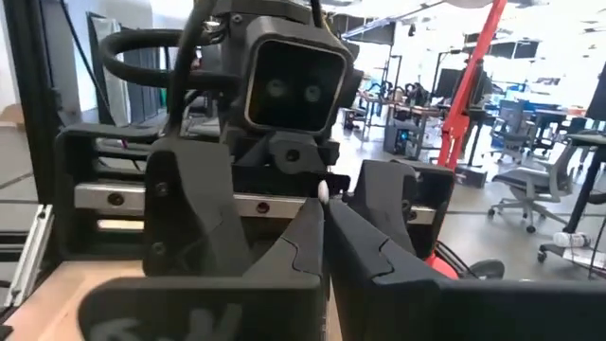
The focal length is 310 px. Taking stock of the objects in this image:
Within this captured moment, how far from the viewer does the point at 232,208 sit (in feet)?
0.35

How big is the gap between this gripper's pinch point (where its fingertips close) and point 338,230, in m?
0.03

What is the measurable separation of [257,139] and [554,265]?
2.97 meters

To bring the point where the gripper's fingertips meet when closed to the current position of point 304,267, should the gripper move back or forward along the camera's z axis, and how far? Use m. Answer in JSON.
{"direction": "back", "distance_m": 0.047}

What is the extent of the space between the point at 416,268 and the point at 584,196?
10.301 feet

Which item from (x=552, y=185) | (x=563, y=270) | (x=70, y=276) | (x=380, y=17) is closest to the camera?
(x=70, y=276)

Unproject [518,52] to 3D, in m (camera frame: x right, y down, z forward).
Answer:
(3.701, -2.031, 5.143)

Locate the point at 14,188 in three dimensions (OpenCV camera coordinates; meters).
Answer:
(-2.561, 0.141, 2.718)

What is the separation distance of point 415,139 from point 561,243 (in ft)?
9.42

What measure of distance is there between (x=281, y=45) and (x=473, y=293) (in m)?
0.13

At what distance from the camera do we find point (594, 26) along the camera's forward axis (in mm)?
4583

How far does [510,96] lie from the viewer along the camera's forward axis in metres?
5.09

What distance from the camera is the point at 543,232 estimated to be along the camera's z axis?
2.83m

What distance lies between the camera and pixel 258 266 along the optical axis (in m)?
0.06

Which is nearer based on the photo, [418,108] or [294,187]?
[294,187]

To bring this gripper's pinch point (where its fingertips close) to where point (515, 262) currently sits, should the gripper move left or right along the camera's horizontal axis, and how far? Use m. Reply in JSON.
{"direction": "right", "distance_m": 1.614}

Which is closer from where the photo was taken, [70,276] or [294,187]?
[294,187]

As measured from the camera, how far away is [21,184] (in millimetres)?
2791

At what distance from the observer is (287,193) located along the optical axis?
0.15 m

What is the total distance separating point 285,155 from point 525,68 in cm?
646.2

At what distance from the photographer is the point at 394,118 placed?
5284 millimetres

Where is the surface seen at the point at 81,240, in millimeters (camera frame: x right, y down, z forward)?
(-95, 30, 132)

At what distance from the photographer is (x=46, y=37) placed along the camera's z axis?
1.440 feet

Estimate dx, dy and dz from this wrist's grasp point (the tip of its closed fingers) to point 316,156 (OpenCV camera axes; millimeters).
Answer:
(-2, -26, 45)

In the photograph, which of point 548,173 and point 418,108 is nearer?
point 548,173

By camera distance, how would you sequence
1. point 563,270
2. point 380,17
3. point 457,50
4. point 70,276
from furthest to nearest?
point 380,17 > point 457,50 > point 563,270 > point 70,276

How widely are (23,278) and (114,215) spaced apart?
0.48m
